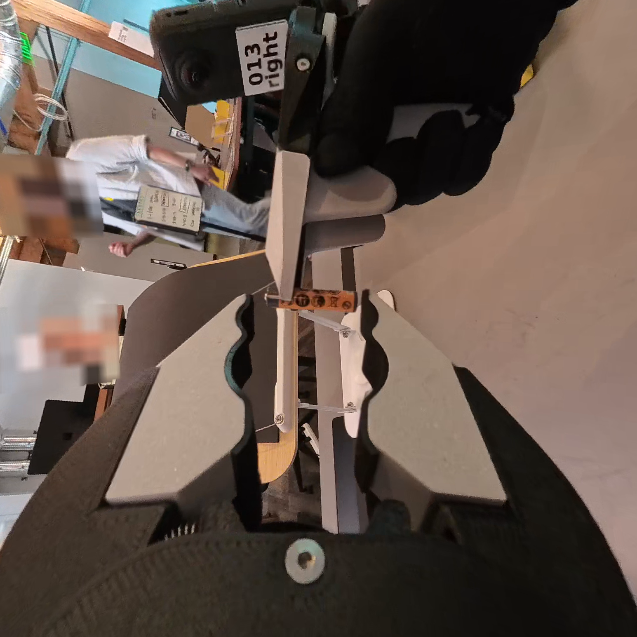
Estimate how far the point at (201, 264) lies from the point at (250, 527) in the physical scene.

45.3cm.

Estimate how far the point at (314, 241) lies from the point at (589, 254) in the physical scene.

25.7cm.

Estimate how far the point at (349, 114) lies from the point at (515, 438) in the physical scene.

14.4cm.

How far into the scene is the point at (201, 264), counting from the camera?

56.4cm.

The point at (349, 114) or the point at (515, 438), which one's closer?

The point at (515, 438).

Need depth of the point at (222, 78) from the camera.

20.8cm.

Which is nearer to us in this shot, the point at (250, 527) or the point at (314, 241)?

The point at (314, 241).

